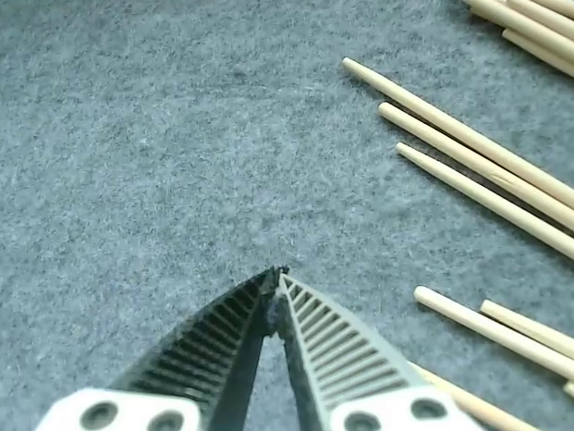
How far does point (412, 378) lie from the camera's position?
0.084 meters

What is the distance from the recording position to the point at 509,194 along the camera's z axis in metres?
0.147

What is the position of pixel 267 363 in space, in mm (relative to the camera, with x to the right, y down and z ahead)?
(-7, 54, 155)

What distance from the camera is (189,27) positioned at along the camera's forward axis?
8.98 inches

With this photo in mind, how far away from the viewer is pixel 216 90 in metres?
0.208

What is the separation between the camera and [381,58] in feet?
0.599

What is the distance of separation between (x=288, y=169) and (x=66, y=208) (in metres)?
0.121

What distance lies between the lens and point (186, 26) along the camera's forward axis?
22.9 centimetres

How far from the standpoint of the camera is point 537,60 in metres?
0.159

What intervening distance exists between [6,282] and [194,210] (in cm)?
10.9

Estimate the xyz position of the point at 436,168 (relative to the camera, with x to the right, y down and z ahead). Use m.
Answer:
(0.056, -0.017, 0.155)

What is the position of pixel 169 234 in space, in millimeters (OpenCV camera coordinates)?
(-53, 9, 190)

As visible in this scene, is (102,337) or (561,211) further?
(102,337)

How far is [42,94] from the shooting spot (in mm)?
251

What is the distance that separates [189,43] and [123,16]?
0.192ft

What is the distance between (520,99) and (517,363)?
0.311ft

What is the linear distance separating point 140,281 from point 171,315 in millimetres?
23

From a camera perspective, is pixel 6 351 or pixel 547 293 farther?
pixel 6 351

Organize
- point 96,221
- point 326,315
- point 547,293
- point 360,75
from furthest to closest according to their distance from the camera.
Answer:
point 96,221, point 360,75, point 547,293, point 326,315

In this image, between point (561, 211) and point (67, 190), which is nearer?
point (561, 211)

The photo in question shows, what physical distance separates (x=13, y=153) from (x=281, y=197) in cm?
17.2

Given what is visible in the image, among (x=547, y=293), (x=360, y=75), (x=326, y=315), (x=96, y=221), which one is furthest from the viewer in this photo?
(x=96, y=221)

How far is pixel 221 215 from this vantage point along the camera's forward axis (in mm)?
184
